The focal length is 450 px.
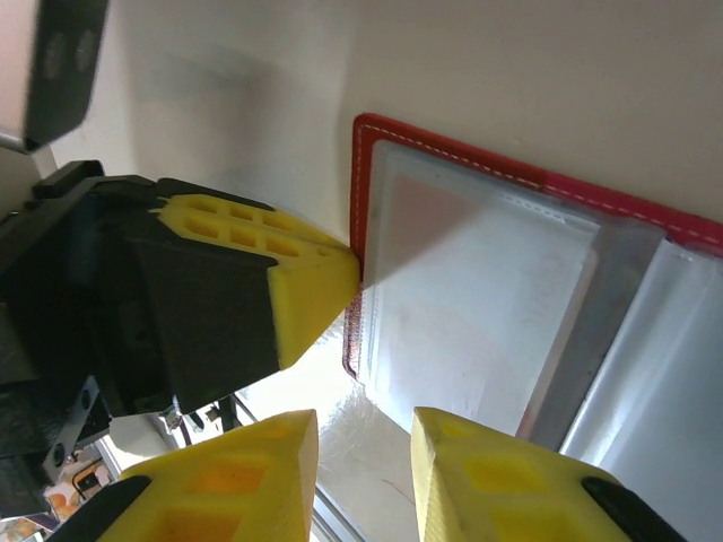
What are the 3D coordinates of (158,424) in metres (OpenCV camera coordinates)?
(-0.278, 0.212, 0.610)

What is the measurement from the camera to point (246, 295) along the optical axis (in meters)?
0.120

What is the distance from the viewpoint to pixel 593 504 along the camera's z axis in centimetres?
5.7

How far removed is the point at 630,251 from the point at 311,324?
8.6 centimetres

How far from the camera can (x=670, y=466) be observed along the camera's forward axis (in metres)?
0.091

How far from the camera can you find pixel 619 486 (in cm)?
6.2

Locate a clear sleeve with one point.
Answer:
(475, 305)

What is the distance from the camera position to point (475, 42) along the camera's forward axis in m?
0.098

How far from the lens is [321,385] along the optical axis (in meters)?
0.214

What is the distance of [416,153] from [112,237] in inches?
3.19

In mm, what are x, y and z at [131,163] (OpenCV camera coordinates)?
(-158, -75, 306)

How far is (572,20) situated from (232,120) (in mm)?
140

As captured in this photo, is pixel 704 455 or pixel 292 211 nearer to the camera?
pixel 704 455

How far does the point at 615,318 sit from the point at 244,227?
0.101 meters

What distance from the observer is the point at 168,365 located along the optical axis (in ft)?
0.411

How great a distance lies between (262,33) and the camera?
15.0 cm

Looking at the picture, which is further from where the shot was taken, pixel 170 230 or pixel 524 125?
pixel 170 230
